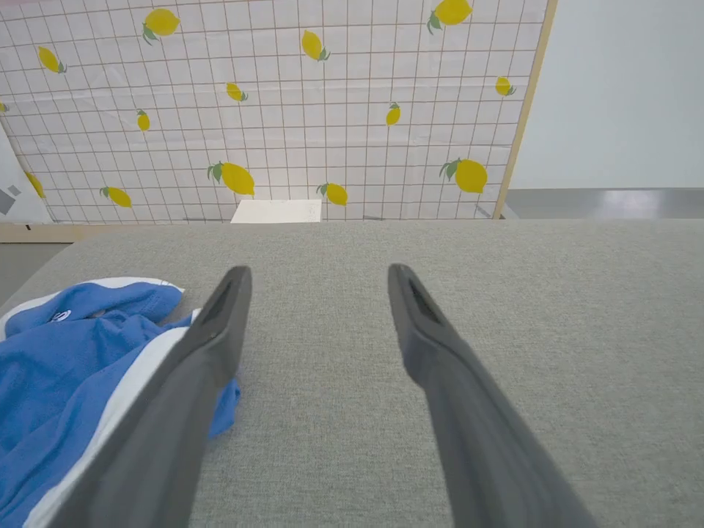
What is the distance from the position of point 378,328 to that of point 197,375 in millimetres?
220

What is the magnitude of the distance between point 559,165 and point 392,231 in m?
0.928

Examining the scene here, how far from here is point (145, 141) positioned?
2.675 ft

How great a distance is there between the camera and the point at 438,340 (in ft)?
0.275

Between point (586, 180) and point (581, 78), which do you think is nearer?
point (581, 78)

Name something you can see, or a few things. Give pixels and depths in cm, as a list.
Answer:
- garment (7,411): 16.8 cm

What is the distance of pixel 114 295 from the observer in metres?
0.247

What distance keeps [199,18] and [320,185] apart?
0.448m

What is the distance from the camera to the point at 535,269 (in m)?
0.354

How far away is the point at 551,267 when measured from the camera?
36.0 cm

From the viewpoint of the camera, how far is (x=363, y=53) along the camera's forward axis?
739 mm

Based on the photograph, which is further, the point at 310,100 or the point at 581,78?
the point at 581,78

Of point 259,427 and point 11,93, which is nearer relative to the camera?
point 259,427

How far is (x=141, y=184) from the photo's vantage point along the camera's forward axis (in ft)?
2.900

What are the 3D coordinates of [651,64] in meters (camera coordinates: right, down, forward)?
(0.761, -0.507, 0.954)

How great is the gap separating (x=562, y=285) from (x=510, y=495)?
1.052 ft

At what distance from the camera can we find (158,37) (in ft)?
2.237

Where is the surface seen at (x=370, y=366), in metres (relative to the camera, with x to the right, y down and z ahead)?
(0.012, 0.071, 0.256)
